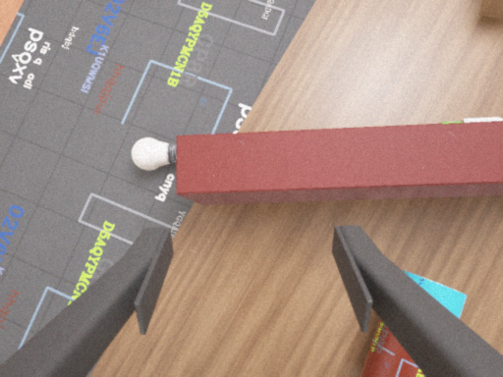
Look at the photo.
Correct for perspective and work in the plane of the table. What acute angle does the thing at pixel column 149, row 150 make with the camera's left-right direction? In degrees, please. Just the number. 0
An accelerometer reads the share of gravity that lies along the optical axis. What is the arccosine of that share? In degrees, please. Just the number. 9
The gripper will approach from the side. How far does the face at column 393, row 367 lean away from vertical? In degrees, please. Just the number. 54
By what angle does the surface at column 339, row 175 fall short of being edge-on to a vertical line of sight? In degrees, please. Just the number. 90
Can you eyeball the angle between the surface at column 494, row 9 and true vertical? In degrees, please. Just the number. 0
